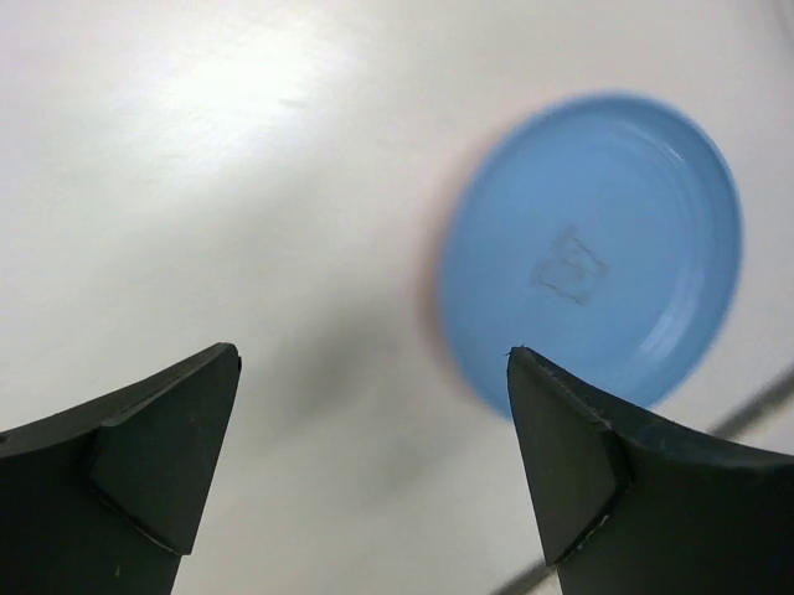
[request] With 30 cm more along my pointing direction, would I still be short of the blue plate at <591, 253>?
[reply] no
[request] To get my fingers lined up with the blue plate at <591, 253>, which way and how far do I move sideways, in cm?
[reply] 13.2 cm to the right
